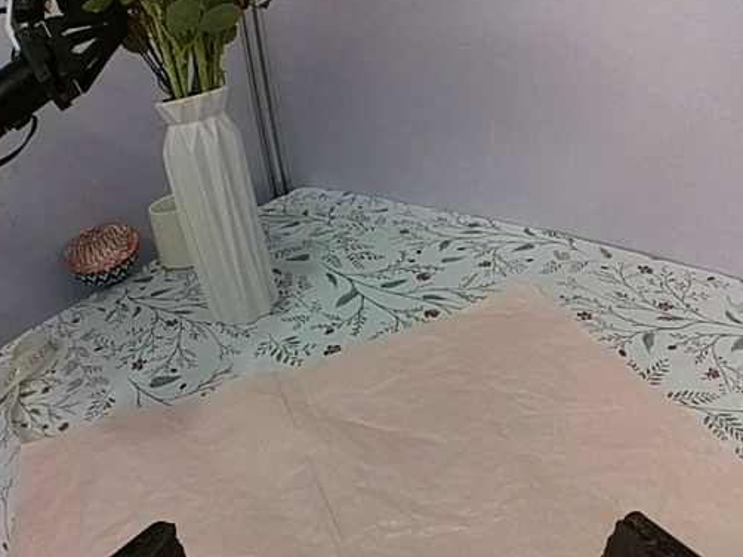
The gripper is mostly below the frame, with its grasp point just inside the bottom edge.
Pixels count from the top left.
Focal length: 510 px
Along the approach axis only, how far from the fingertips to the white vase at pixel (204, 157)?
approximately 0.380 m
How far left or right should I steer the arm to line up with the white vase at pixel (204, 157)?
0.169 m left
